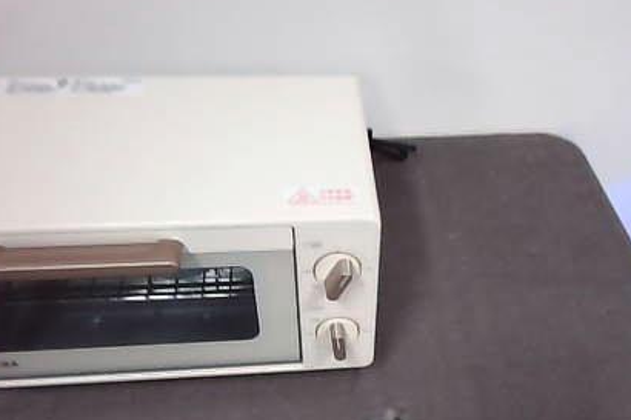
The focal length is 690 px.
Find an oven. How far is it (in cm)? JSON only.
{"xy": [137, 231], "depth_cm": 48.0}
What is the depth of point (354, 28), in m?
0.810
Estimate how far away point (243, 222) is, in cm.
48.9
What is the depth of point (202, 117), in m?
0.573
